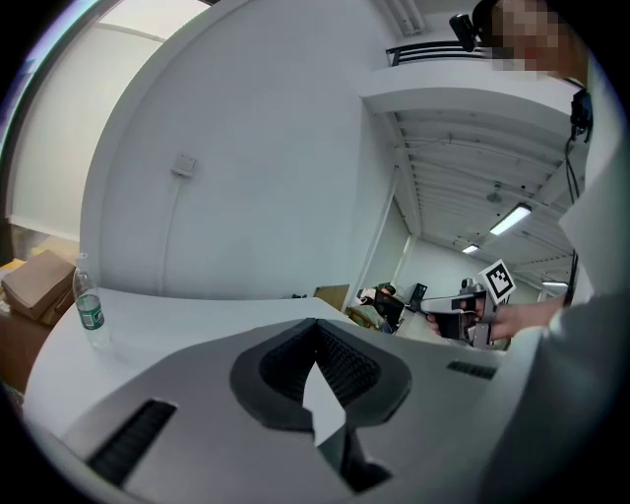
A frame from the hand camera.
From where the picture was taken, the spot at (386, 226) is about 108.0 inches away.
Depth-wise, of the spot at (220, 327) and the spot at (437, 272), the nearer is the spot at (220, 327).
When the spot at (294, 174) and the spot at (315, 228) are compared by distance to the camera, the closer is the spot at (294, 174).
